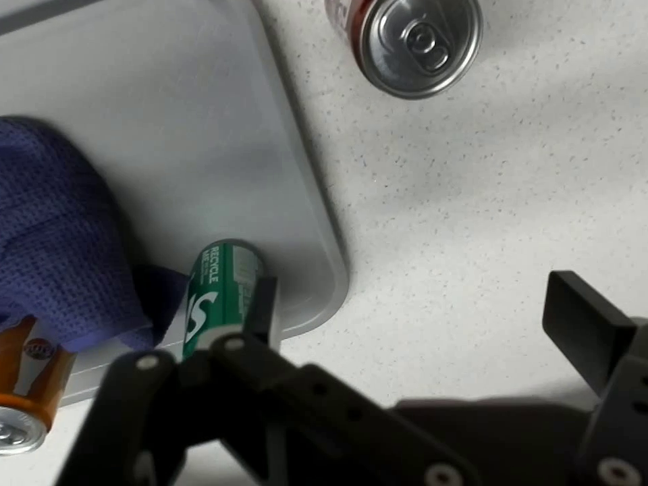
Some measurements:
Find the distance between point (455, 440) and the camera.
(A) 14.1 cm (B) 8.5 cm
(B) 8.5 cm
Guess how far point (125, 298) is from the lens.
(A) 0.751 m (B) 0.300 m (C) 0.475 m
(B) 0.300 m
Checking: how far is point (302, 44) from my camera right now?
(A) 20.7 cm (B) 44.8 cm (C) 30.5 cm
(C) 30.5 cm
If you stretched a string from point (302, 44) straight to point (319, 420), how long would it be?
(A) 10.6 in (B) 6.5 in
(A) 10.6 in
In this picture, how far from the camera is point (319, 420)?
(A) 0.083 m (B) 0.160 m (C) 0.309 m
(A) 0.083 m
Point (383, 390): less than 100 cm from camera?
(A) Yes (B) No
(A) Yes
